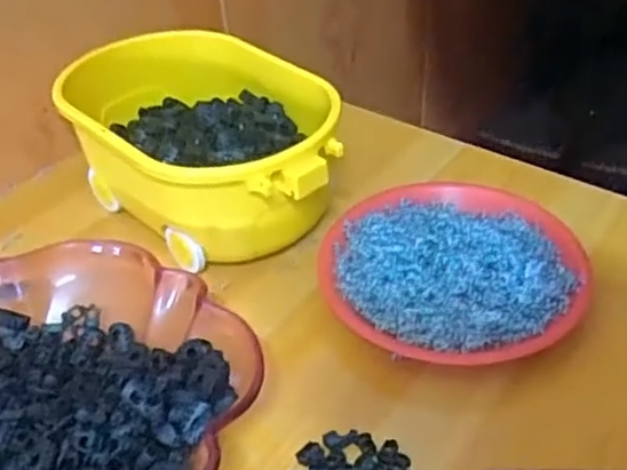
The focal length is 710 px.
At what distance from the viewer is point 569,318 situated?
47.1 centimetres

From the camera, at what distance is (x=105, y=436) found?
1.310ft

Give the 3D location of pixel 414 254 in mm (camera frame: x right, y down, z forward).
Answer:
(76, 15, 525)

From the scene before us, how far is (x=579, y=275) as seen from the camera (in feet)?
1.628

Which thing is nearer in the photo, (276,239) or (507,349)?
(507,349)

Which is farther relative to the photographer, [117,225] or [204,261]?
[117,225]

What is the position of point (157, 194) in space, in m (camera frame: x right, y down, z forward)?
(-0.109, -0.028, 0.523)

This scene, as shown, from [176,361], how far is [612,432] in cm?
29.4

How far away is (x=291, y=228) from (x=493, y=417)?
0.207m

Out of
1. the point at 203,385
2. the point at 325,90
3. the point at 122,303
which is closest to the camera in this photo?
the point at 203,385

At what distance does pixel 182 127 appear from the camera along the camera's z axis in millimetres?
595

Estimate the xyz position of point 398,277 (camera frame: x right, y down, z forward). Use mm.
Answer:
(63, 31, 511)

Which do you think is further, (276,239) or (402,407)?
(276,239)

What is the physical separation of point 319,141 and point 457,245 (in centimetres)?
12.9

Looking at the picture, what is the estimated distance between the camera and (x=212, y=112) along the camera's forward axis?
0.584m

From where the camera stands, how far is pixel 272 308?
0.549 m

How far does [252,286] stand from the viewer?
0.553 meters

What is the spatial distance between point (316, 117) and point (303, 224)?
9.3 centimetres

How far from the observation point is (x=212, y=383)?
418 millimetres

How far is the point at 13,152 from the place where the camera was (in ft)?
2.241

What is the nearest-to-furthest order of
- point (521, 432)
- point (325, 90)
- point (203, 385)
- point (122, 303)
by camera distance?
1. point (203, 385)
2. point (521, 432)
3. point (122, 303)
4. point (325, 90)

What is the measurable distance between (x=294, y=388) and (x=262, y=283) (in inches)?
3.91

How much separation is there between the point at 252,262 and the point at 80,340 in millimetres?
138
